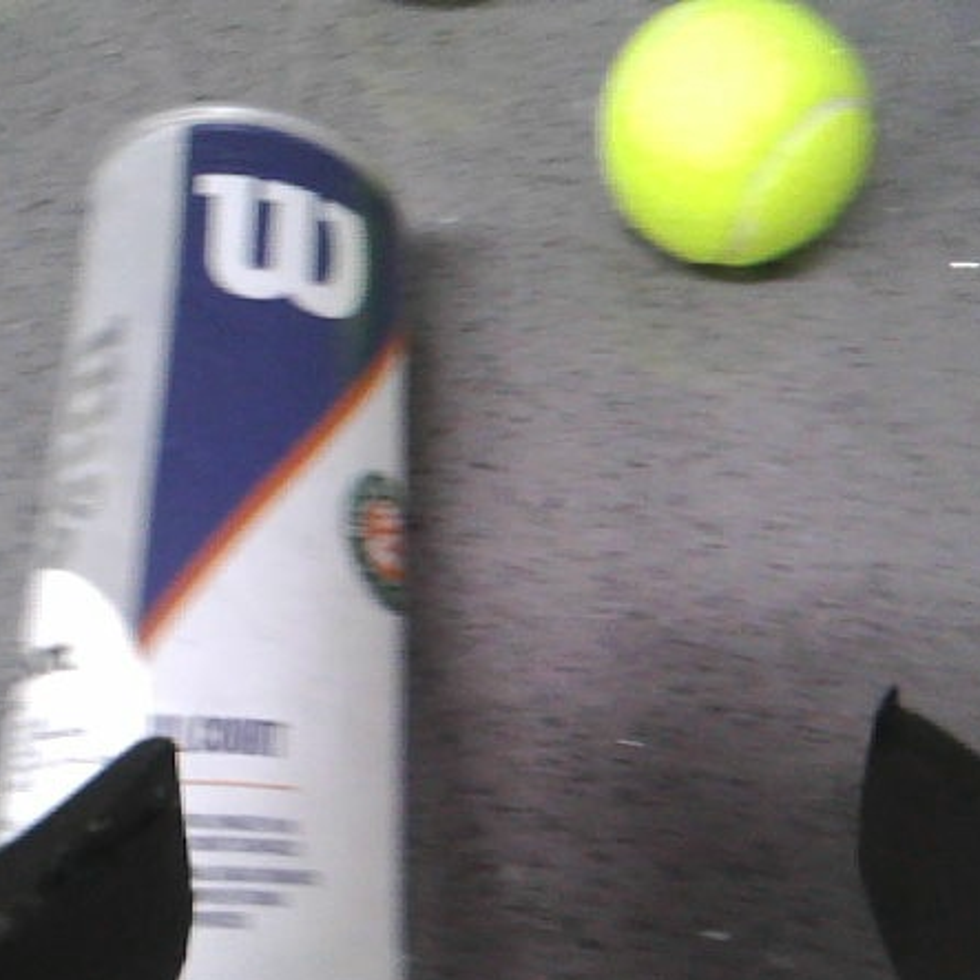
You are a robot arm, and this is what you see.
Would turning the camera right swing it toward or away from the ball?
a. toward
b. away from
a
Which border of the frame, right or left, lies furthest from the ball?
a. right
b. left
b
